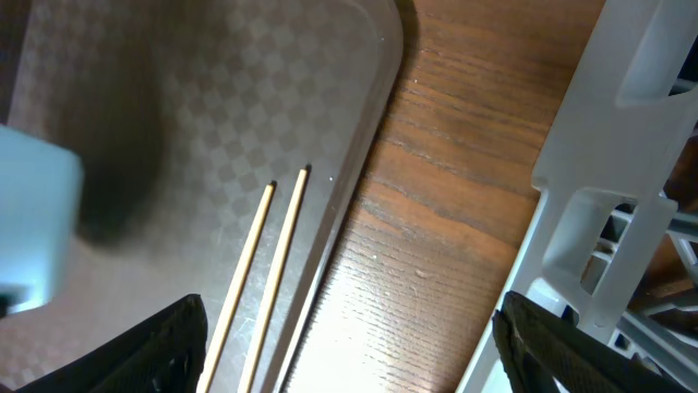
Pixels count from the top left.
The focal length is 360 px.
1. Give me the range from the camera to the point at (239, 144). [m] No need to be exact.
0.24 m
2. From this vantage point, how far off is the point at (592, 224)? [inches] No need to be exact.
6 in
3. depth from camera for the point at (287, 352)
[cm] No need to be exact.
24 cm
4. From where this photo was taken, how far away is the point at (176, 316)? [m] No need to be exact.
0.08 m
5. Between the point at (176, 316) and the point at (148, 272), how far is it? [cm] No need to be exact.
21 cm
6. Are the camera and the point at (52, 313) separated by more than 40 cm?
no
